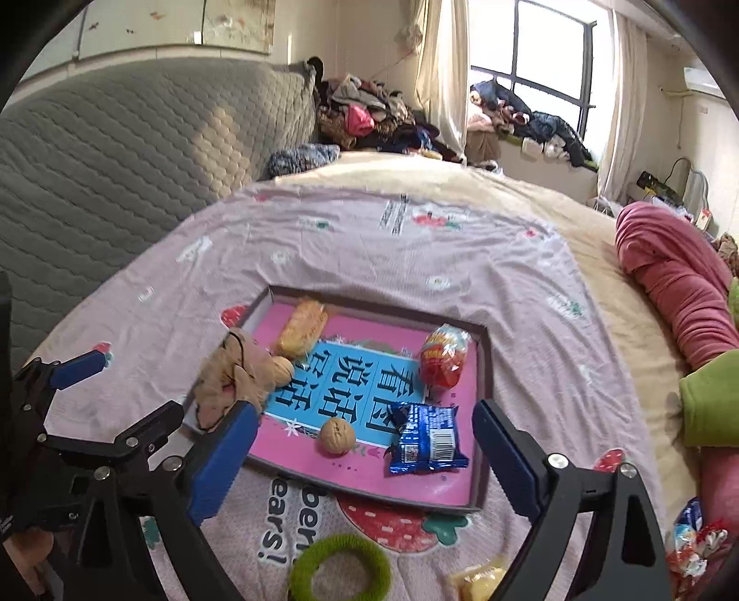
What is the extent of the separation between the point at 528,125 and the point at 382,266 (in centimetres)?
261.4

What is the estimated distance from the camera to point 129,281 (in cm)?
41.6

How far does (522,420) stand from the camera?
268mm

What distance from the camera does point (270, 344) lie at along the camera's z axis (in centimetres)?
34.1

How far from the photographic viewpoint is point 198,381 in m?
0.262

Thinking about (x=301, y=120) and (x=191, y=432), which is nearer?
(x=191, y=432)

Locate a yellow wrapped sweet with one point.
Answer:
(478, 577)

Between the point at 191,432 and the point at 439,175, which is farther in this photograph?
the point at 439,175

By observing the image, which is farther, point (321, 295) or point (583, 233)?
point (583, 233)

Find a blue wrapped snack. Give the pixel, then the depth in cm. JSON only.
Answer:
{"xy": [427, 438], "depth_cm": 23.5}

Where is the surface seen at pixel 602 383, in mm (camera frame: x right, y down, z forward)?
(334, 86, 293)

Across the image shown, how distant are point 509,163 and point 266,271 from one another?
2547 mm

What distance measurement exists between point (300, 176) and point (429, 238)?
27.16 inches

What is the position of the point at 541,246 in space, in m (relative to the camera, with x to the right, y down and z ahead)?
(0.421, -0.186, 0.574)

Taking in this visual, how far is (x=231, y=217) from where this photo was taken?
611mm

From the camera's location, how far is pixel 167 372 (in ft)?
0.977

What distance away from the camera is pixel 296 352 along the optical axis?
1.034 ft

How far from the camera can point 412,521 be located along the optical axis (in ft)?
0.663

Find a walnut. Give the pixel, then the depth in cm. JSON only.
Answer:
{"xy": [338, 437], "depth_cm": 23.6}

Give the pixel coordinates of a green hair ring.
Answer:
(339, 568)

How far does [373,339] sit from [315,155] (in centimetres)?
108.1
